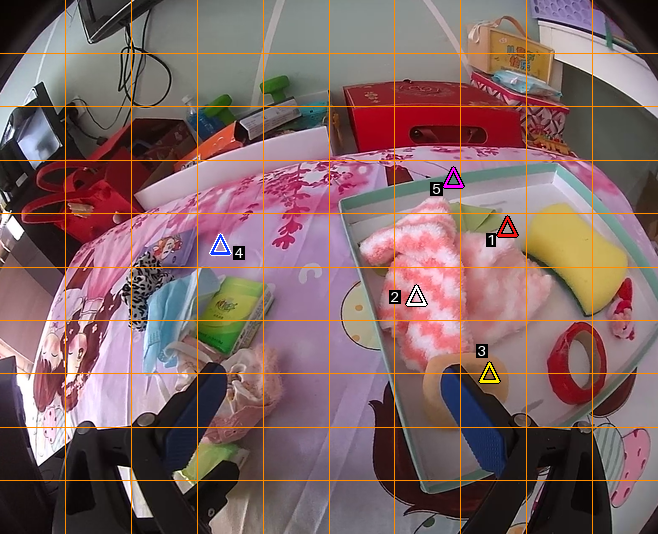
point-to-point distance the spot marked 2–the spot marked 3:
6.9 cm
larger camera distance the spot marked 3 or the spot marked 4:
the spot marked 4
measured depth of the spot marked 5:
22.7 cm
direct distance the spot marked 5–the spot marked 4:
25.9 cm
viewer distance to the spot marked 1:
20.4 cm
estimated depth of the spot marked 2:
15.9 cm
